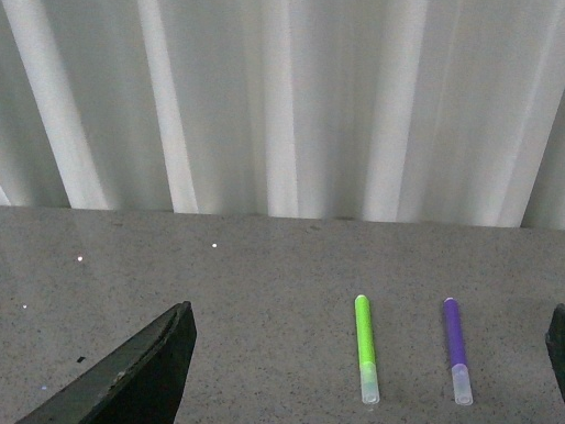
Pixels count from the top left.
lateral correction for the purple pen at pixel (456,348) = right
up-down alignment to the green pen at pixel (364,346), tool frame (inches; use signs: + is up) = -9.9
